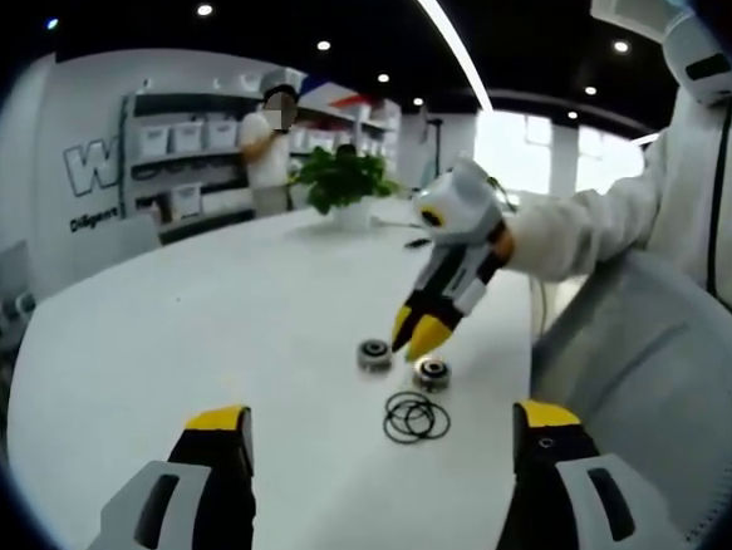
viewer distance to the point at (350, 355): 31.5 centimetres
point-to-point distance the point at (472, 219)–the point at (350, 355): 21.0 centimetres
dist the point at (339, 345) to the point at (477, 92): 476.3 centimetres
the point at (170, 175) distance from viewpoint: 190.8 centimetres
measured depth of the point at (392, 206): 155.7 centimetres
